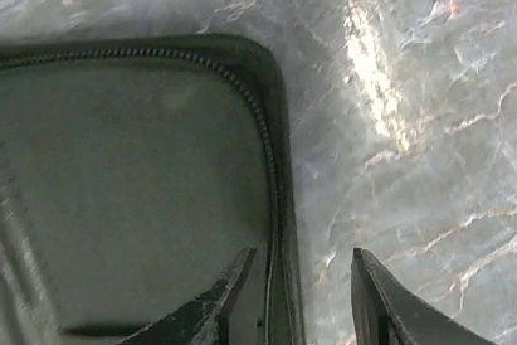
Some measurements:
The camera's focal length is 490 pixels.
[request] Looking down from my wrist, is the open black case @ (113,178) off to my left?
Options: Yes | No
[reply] Yes
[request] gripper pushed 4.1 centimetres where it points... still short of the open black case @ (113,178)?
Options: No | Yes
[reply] No
